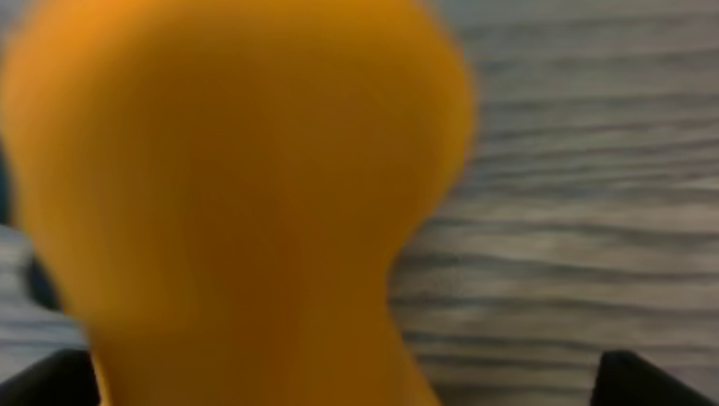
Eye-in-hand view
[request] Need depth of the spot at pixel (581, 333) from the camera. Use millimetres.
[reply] About 147 mm from the camera.
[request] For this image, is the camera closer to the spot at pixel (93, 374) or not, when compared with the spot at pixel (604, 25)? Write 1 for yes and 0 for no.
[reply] 1
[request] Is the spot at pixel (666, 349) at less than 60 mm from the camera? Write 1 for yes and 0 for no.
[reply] 0
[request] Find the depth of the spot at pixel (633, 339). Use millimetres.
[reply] Estimated at 149 mm.
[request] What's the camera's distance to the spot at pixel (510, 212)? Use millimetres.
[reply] The spot at pixel (510, 212) sits about 140 mm away.
